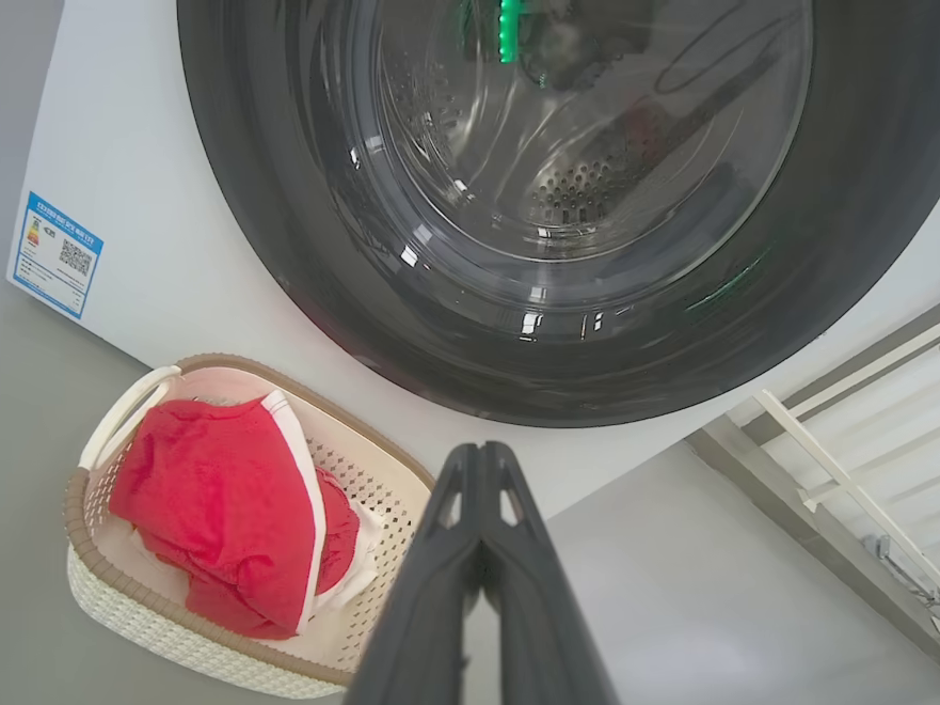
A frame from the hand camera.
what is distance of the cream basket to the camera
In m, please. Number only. 0.318
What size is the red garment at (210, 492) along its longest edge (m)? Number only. 0.195
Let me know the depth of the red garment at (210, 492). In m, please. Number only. 0.396
